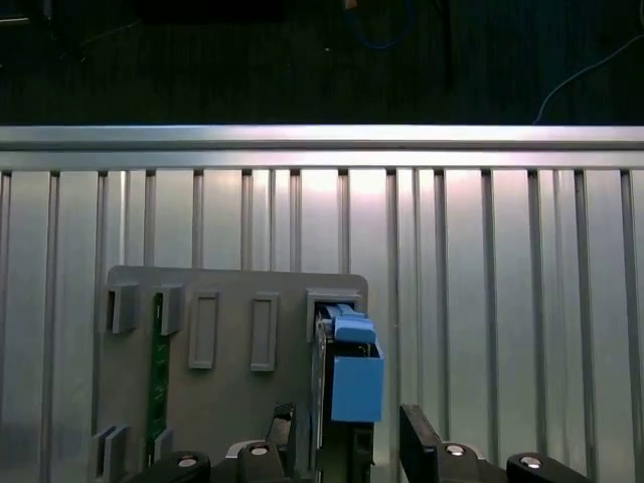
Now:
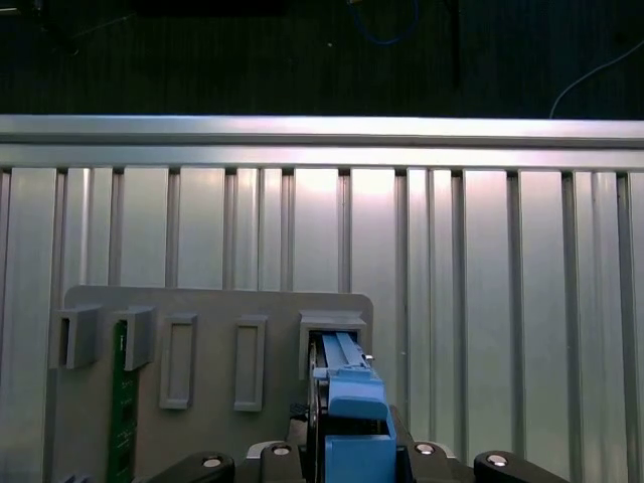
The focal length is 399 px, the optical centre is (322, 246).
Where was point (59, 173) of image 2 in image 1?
[100, 176]
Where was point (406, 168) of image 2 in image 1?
[395, 168]
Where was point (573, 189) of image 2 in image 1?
[538, 185]
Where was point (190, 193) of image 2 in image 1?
[212, 191]
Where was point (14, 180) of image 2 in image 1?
[62, 182]
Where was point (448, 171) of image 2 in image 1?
[431, 170]
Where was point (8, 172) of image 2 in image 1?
[56, 175]
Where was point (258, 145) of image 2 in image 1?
[269, 150]
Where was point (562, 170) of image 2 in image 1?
[528, 169]
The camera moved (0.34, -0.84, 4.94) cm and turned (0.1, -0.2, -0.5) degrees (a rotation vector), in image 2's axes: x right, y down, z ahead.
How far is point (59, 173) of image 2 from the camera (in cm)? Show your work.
In image 1: (100, 176)
Lens distortion: small
Without the rotation = (100, 176) rotated by (-0.1, 0.2, 0.5) degrees = (103, 175)
Parallax in x = 103 - 59 = 44 px
Pixels from centre = 103 - 322 = -219 px
Depth = (focal length * move right - pixels from centre * move ahead) / parallax = (399 * 0.34 - (-219) * 4.94) / 44 = (135.66 - (-1081.86)) / 44 = 1217.52 / 44 = 27.7 cm
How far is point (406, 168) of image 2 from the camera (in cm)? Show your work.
In image 1: (395, 168)
Lens distortion: small
Without the rotation = (395, 168) rotated by (-0.1, 0.2, 0.5) degrees = (397, 169)
Parallax in x = 397 - 406 = -9 px, too small to triangulate
Depth by eye: about 28.0 cm
